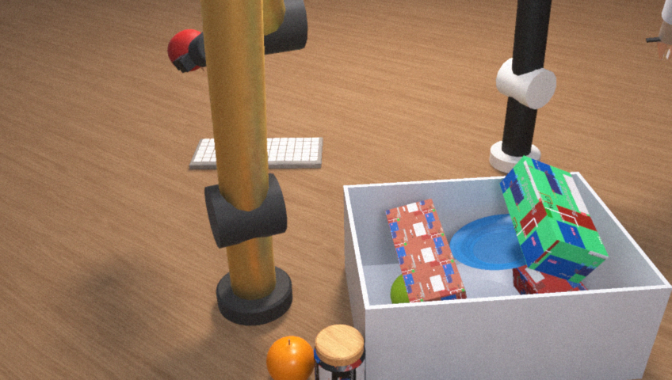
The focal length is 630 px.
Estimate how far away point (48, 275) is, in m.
1.134
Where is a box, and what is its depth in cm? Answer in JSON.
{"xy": [551, 221], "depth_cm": 87.4}
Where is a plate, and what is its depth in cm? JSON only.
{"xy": [488, 244], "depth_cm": 102.5}
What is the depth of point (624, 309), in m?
0.834
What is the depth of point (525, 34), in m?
1.258
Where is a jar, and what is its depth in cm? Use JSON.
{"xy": [339, 354], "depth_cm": 79.4}
